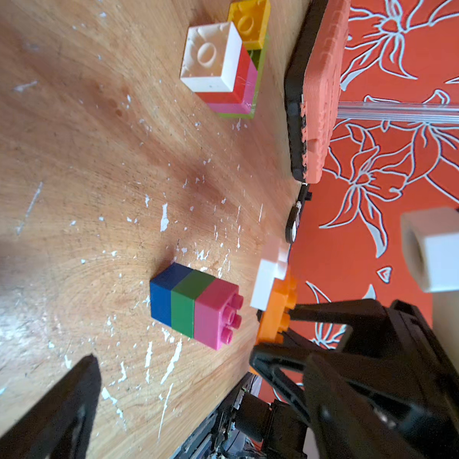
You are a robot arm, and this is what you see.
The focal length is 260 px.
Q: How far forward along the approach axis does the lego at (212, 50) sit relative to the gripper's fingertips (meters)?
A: 0.126 m in the pointing direction.
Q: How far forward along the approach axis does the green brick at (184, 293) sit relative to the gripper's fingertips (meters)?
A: 0.074 m in the pointing direction.
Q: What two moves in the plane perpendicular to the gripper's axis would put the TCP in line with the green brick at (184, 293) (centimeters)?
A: Shift 1.1 cm left and 3.2 cm down.
